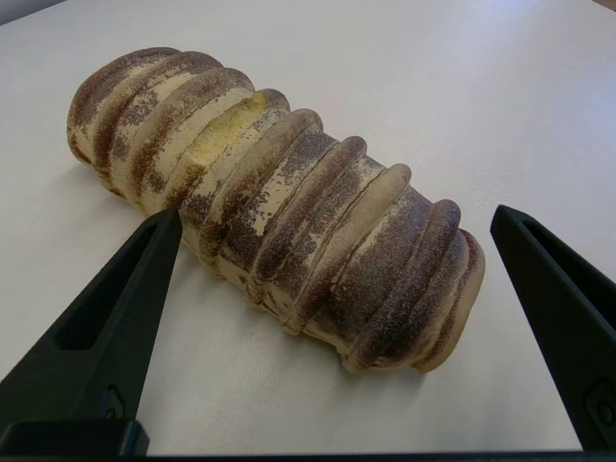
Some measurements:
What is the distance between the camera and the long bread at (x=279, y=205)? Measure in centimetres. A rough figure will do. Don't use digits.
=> Twelve centimetres.
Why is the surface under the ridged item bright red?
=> The surface isn't red; it is white.
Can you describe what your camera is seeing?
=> A long, ridged, bread-like item with brown and cream bands lies on a smooth white surface, with dark gripper fingers on either side of the view.
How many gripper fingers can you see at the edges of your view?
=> Two gripper fingers are visible.
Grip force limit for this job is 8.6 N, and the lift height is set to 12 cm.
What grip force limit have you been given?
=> 8.6 N
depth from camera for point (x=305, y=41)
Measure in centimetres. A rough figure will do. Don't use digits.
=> Twenty-four centimetres.
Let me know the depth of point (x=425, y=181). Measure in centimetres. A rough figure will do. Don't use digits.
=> Nineteen centimetres.
